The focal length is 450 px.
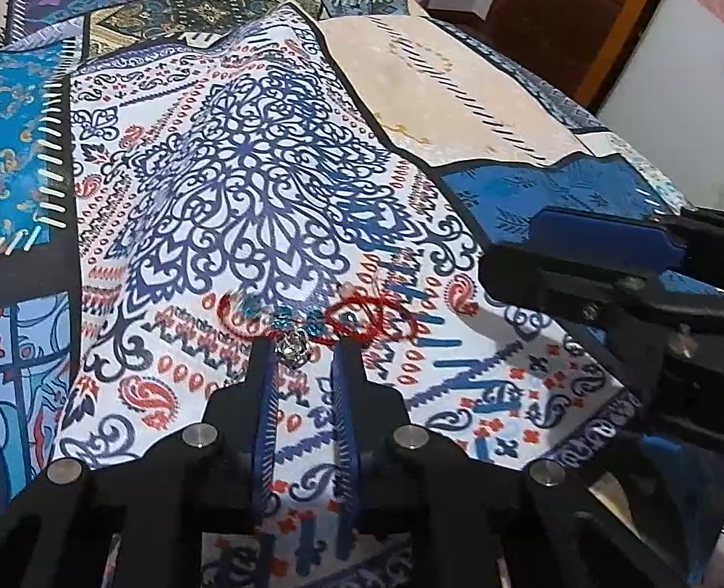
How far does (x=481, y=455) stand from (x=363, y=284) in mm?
67

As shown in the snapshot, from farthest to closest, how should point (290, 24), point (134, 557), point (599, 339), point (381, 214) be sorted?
point (290, 24) > point (381, 214) > point (599, 339) > point (134, 557)

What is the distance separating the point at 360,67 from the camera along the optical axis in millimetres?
254

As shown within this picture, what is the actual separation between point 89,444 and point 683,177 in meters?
1.252

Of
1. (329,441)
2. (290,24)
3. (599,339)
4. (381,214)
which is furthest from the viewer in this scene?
(290,24)

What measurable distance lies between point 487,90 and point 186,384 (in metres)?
0.295

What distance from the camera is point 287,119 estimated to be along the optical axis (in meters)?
0.178

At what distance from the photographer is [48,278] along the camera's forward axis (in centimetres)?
15.6

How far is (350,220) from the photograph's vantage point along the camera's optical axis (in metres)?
0.165

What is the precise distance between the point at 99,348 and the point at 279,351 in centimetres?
5.6

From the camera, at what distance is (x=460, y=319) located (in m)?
0.150

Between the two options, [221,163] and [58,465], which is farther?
[221,163]

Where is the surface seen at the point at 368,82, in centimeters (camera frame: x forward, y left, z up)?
(24.5, -0.6, 12.6)

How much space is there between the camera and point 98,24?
0.292 meters

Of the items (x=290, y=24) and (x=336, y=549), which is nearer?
(x=336, y=549)

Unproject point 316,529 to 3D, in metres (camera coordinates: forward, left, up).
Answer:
(0.099, 0.010, -0.059)

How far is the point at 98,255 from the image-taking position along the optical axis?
0.543 feet

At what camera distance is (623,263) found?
0.106 m

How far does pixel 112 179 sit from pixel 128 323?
109mm

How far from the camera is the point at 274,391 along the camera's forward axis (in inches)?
4.13

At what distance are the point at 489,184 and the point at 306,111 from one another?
0.091 metres

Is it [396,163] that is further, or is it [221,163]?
[396,163]

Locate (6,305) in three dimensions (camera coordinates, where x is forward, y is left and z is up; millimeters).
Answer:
(144, 148, -10)
